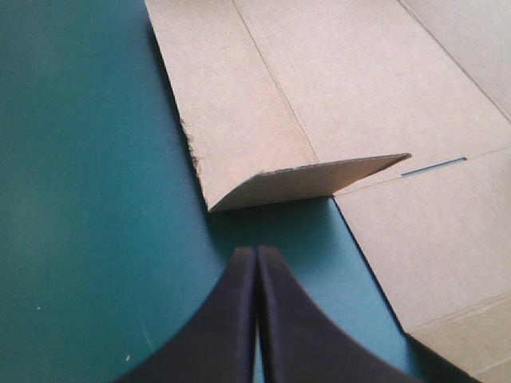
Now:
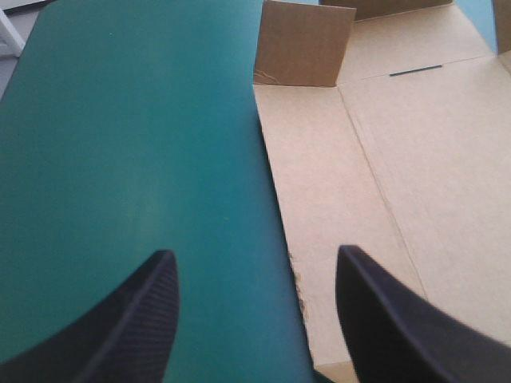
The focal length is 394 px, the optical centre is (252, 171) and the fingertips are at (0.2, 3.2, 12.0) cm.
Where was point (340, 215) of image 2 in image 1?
[233, 90]
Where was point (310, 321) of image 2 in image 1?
[204, 173]
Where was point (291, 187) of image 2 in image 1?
[181, 64]
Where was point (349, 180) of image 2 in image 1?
[241, 64]
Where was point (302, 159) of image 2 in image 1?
[193, 43]
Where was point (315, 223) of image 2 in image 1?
[208, 95]
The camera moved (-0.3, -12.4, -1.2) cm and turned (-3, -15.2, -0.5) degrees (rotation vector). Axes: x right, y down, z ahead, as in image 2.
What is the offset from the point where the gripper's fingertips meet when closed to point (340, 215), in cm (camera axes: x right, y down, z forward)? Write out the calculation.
Match in image 1: (233, 90)
Lens distortion: small
Corrected for the turn = (233, 90) rotated by (3, 15.2, 0.5) degrees = (340, 66)
Parallax in y = 66 - 215 = -149 px
Pixels from centre = 66 - 171 = -105 px
Depth = (focal length * move down - pixels from centre * move ahead) / parallax = (394 * (-12.4) - (-105) * (-1.2)) / (-149) = (-4885.6 - 126) / (-149) = -5011.6 / (-149) = 33.6 cm
Right of the camera = (x - centre x) * depth / focal length = (340 - 252) * 33.6 / 394 = 7.5 cm
Down from the camera = (y - centre y) * depth / focal length = (215 - 171) * 33.6 / 394 = 3.8 cm
Offset = (right, down, depth) - fingertips = (7.5, 3.8, 33.6) - (0.2, 3.2, 12.0) = (7.3, 0.6, 21.6) cm
Would the fingertips close on that exact spot? no
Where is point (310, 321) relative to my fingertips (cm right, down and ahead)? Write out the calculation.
Match in image 1: (204, 173)
Lens distortion: small
Corrected for the turn = (204, 173) rotated by (3, 15.2, 0.5) degrees = (309, 152)
Parallax in y = 152 - 321 = -169 px
Pixels from centre = 152 - 171 = -19 px
Depth = (focal length * move down - pixels from centre * move ahead) / parallax = (394 * (-12.4) - (-19) * (-1.2)) / (-169) = (-4885.6 - 22.8) / (-169) = -4908.4 / (-169) = 29.0 cm
Right of the camera = (x - centre x) * depth / focal length = (310 - 252) * 29.0 / 394 = 4.3 cm
Down from the camera = (y - centre y) * depth / focal length = (321 - 171) * 29.0 / 394 = 11.0 cm
Offset = (right, down, depth) - fingertips = (4.3, 11.0, 29.0) - (0.2, 3.2, 12.0) = (4.1, 7.8, 17.0) cm
Would the fingertips close on that exact spot? no
